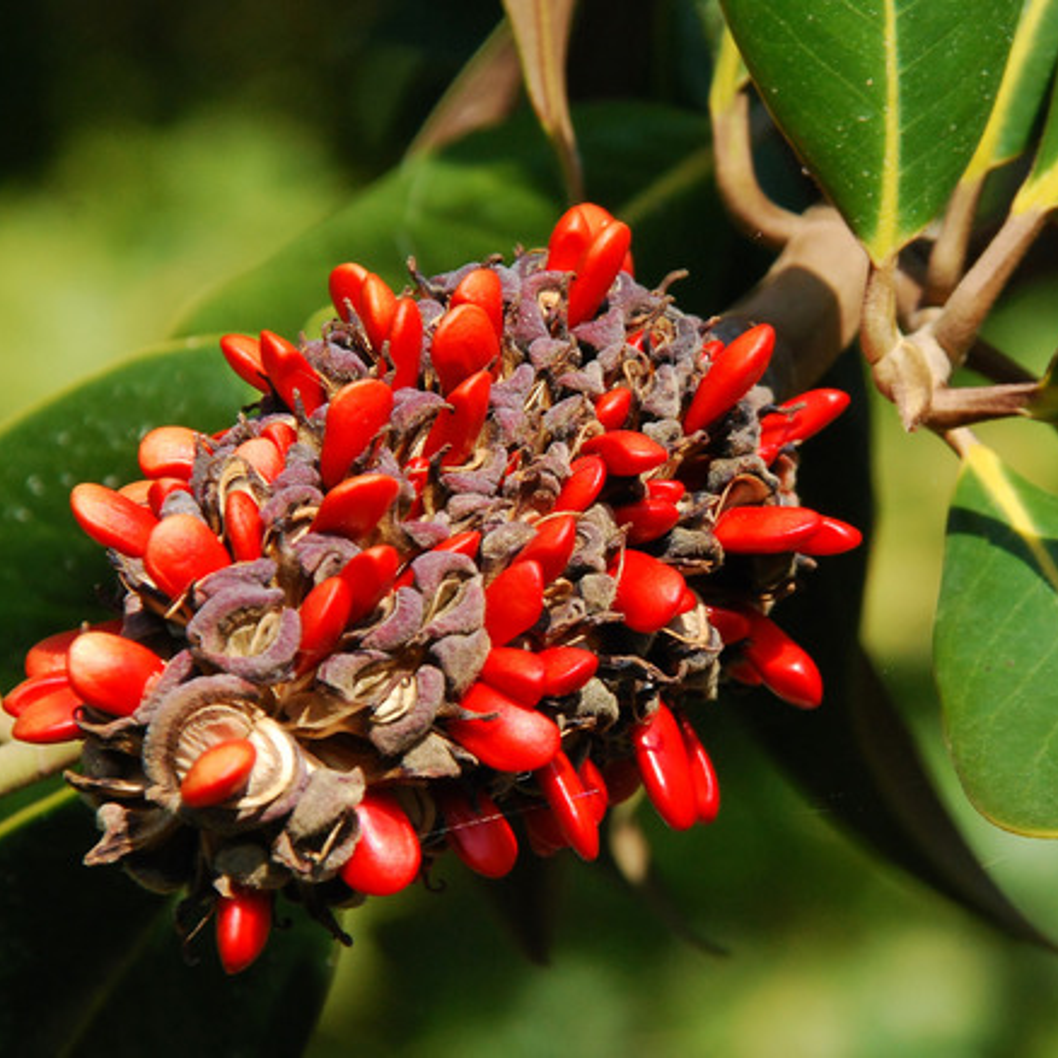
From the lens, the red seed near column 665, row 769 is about 23.2 centimetres away.
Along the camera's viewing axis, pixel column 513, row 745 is 21.2 centimetres out.
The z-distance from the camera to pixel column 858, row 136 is 24.9 centimetres.
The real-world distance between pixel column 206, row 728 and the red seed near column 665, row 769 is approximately 4.7 centimetres.
